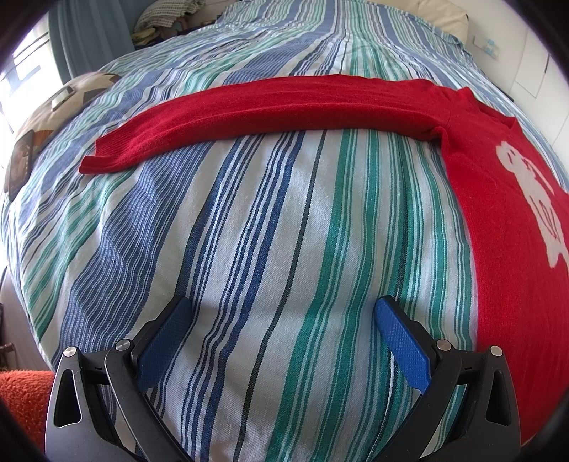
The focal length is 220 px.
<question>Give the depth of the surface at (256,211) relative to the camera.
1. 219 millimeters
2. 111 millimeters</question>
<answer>2.</answer>
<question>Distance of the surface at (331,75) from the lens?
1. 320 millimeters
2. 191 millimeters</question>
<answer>2.</answer>
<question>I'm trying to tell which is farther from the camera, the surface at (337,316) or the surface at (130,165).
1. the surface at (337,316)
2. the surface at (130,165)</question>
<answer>2.</answer>
